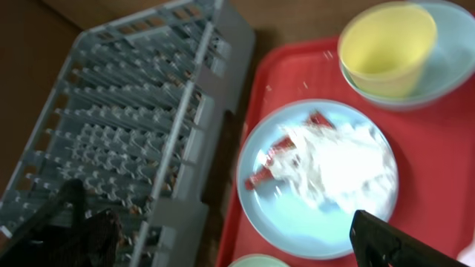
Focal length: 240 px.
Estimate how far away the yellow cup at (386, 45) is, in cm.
22.0
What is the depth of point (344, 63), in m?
0.236
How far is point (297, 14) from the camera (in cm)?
39.9
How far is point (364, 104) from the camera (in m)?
0.296
